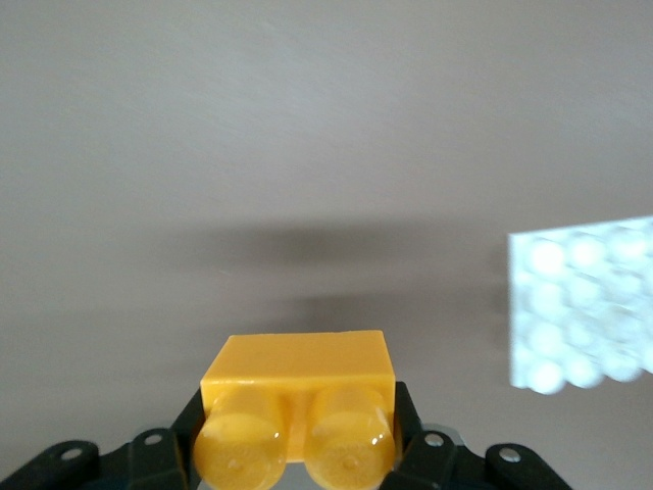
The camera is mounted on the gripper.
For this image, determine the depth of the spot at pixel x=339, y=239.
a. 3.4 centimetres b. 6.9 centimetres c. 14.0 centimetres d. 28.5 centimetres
d. 28.5 centimetres

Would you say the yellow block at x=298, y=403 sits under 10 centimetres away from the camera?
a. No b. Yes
a. No

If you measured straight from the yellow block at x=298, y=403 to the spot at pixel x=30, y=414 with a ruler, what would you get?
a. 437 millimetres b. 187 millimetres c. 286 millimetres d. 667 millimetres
c. 286 millimetres

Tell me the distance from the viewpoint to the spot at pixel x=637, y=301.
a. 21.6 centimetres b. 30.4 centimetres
b. 30.4 centimetres

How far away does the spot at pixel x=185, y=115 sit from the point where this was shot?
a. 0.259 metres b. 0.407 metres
a. 0.259 metres

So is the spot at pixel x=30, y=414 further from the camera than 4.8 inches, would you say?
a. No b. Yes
b. Yes

